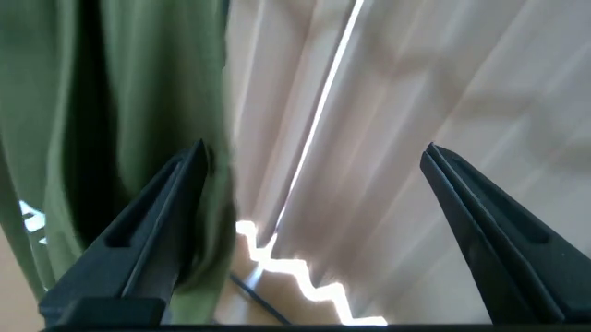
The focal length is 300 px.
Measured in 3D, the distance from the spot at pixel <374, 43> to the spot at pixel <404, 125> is 20 centimeters.
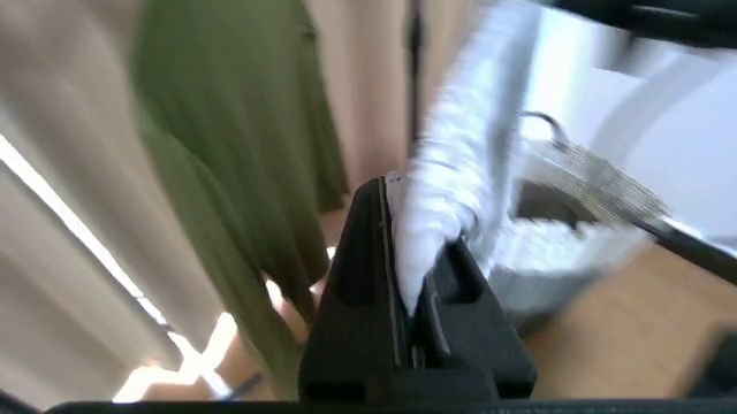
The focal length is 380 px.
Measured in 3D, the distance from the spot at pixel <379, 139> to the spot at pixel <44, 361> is 91 centimeters.
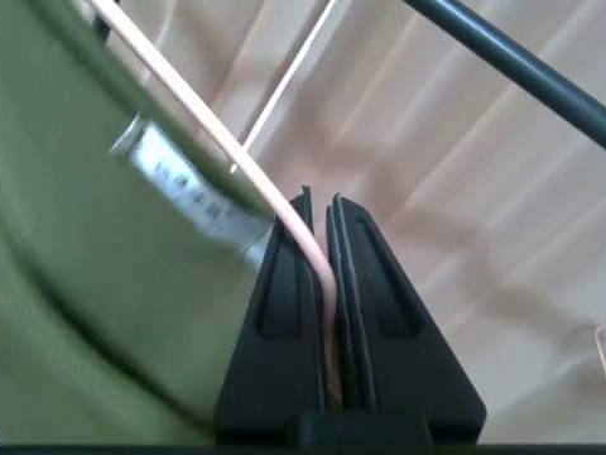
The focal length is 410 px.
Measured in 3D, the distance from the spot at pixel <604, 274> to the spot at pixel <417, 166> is 31 centimeters.
